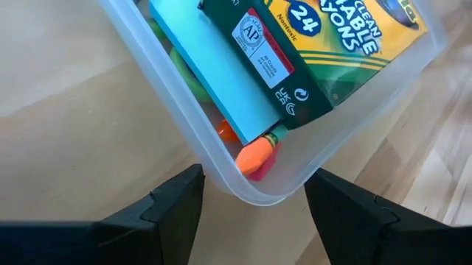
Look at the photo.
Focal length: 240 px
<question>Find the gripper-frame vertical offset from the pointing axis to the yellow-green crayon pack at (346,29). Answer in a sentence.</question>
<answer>Move 6.3 cm up.</answer>
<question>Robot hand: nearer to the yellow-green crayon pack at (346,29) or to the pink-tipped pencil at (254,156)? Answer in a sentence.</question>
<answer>The pink-tipped pencil is the nearer one.</answer>
